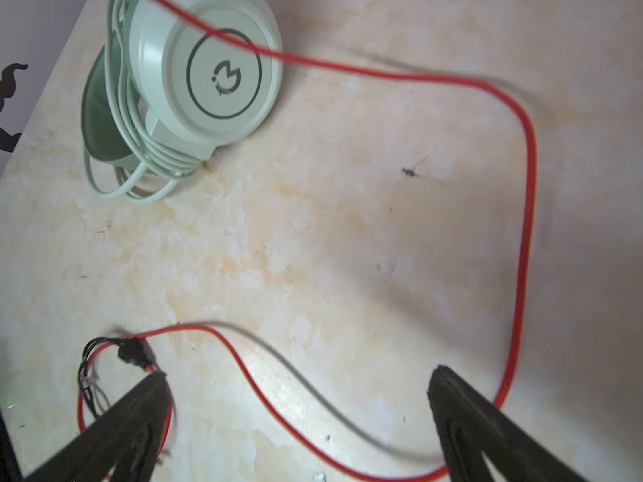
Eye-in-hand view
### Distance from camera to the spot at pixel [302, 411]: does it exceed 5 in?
yes

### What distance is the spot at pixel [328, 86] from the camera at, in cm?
20.2 cm from the camera.

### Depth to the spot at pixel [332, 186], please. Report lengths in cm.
It's roughly 18.9 cm from the lens.

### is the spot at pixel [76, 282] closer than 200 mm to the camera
no

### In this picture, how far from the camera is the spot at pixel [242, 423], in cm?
18.7 cm from the camera.

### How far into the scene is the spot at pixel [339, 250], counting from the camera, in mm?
About 182 mm from the camera.

